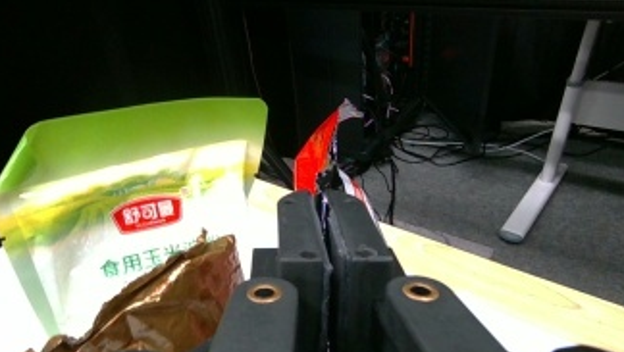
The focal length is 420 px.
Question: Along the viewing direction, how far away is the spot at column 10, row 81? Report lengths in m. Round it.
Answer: 0.99 m.

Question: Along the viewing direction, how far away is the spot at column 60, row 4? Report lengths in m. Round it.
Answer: 1.04 m.

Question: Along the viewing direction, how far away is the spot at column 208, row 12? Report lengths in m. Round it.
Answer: 1.30 m.

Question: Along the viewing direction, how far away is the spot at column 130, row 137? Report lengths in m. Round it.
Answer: 0.23 m.

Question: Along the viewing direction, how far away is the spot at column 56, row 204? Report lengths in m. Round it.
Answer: 0.21 m.

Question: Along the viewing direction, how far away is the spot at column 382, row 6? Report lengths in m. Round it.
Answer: 1.03 m.

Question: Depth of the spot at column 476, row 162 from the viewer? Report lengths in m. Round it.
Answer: 1.75 m.

